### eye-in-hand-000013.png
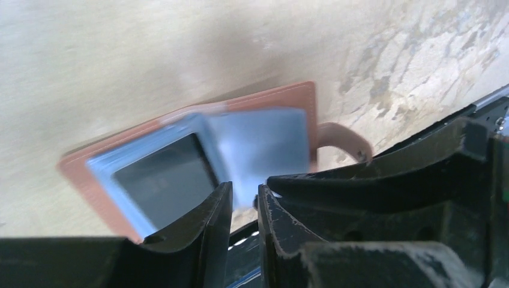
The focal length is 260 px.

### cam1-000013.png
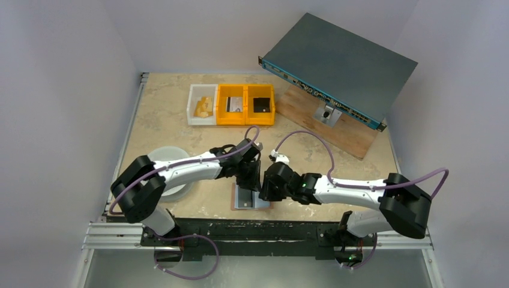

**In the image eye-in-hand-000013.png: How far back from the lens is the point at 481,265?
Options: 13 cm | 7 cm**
7 cm

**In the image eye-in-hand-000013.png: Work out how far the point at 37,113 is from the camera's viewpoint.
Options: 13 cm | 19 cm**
13 cm

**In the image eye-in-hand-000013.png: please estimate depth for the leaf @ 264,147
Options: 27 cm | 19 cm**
19 cm

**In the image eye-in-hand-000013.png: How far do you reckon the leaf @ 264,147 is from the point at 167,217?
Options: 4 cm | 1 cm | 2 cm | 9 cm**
9 cm

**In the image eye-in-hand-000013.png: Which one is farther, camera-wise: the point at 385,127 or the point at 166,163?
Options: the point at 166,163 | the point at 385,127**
the point at 385,127

